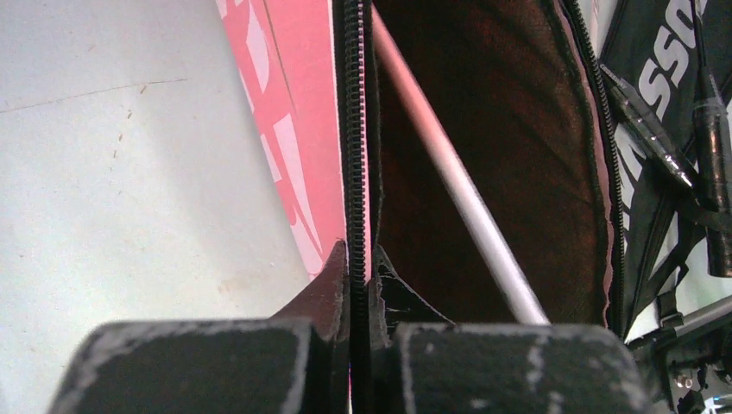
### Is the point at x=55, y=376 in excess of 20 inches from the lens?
no

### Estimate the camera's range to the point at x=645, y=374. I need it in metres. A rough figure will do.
around 0.37 metres

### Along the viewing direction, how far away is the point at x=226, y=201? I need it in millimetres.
around 257 millimetres

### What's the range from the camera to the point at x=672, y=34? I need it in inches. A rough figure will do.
around 15 inches

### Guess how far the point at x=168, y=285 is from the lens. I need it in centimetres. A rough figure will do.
around 25 centimetres

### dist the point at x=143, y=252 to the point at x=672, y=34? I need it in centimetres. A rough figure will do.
around 53 centimetres

